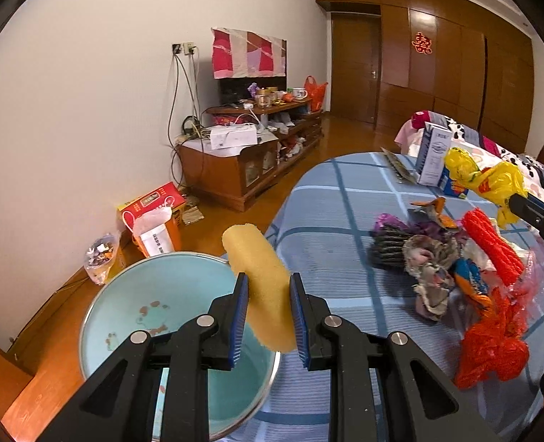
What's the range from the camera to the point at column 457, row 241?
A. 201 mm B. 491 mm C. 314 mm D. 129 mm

A

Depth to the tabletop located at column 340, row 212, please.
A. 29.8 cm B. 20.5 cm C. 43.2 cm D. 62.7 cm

A

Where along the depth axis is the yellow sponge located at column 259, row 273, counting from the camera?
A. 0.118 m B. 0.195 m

A

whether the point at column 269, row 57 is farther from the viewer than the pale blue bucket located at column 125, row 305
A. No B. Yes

B

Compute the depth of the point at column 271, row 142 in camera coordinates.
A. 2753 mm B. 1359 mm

B

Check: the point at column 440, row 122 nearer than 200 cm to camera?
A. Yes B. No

A

